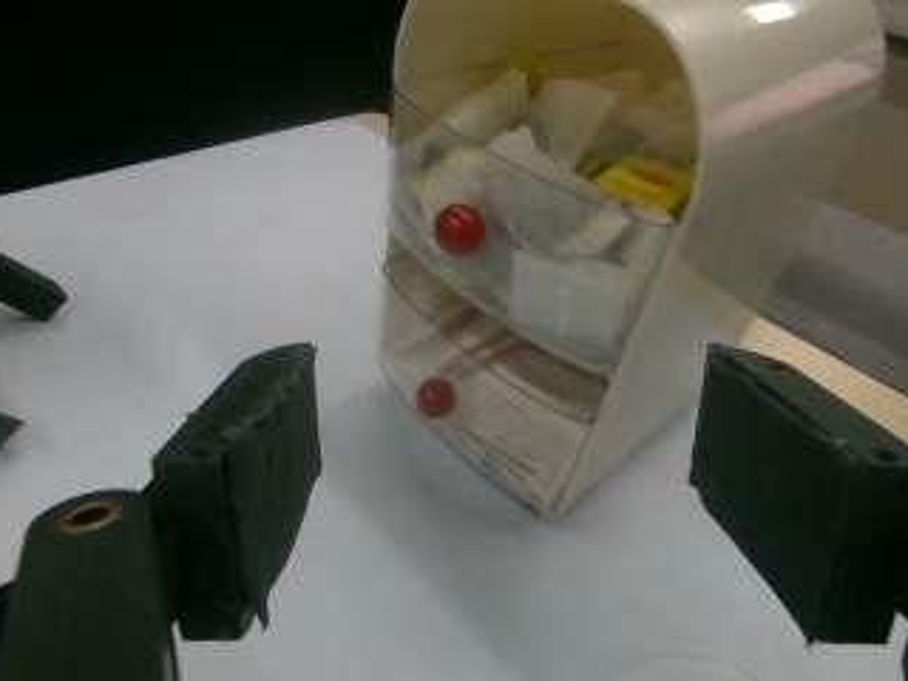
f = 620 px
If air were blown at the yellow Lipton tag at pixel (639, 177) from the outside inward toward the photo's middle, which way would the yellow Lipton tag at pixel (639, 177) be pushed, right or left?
left

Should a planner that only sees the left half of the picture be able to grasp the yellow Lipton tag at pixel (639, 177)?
no

